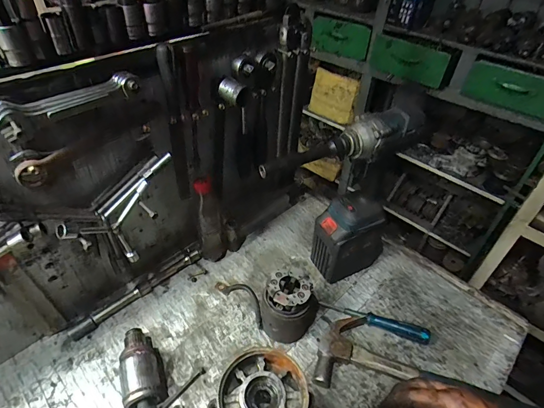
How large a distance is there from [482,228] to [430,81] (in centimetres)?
61.3

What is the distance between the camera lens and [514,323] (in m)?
0.628

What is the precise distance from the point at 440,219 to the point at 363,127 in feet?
3.966

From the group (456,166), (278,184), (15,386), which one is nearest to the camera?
(15,386)

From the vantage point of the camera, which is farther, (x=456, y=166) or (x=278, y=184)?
(x=456, y=166)

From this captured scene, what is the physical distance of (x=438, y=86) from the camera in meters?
1.268

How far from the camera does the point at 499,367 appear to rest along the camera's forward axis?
56.3cm

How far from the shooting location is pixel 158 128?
51.5cm

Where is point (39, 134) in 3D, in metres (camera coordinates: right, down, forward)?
(-0.271, -0.081, 0.394)

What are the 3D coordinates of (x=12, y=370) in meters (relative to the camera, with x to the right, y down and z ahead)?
(-0.409, 0.262, 0.533)

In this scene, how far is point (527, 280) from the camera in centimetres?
112.5

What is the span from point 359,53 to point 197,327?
4.211 ft

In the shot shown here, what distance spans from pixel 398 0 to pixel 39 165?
1.278 meters

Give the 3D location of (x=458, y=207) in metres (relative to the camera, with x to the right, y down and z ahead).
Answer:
(0.772, 0.013, 1.402)

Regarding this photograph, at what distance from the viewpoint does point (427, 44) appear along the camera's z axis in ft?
3.924

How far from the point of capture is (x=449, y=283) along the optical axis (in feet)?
2.244

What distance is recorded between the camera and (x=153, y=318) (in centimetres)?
60.3

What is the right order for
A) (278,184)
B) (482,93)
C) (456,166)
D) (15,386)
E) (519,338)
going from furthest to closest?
(456,166), (482,93), (278,184), (519,338), (15,386)

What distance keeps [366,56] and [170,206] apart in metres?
1.167

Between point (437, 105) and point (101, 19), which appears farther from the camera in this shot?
point (437, 105)

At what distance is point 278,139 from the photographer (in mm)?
727

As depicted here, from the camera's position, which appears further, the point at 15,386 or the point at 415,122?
the point at 415,122

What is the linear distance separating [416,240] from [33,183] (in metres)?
1.553
